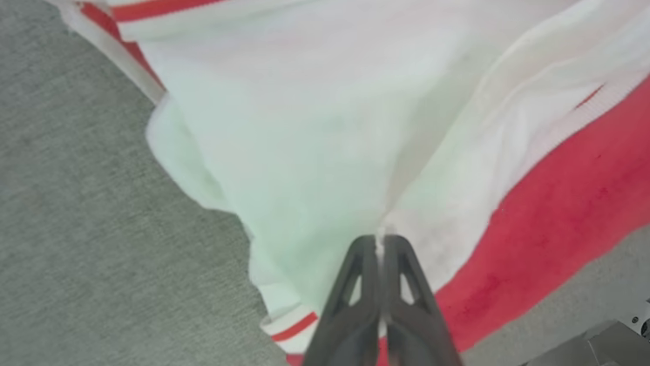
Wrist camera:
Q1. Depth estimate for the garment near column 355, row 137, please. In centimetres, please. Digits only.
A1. 12.6

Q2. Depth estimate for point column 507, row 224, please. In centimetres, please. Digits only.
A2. 15.5

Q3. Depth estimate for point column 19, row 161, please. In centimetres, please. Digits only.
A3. 14.6

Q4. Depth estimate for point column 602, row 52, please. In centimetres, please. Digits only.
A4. 11.8

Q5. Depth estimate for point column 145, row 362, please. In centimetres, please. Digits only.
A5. 17.0

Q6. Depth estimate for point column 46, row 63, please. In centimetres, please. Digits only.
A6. 13.8

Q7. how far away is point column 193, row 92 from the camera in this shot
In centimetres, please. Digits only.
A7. 11.7

